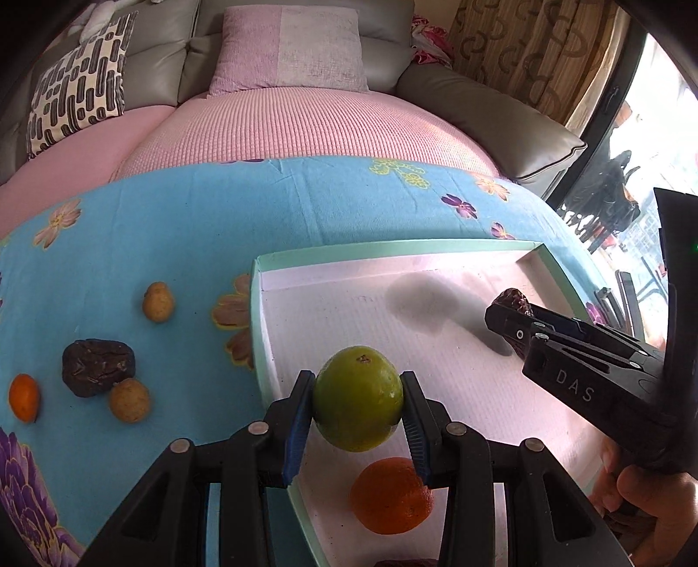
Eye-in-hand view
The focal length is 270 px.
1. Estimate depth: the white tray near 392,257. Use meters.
Estimated at 0.179 m.
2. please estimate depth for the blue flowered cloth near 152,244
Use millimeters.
Maybe 165 mm.
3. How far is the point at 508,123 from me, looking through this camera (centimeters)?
Approximately 43.4 cm.
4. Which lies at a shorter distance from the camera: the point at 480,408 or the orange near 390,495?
The orange near 390,495, it seems.
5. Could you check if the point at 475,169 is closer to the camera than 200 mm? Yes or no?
no
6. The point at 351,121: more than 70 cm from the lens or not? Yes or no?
no
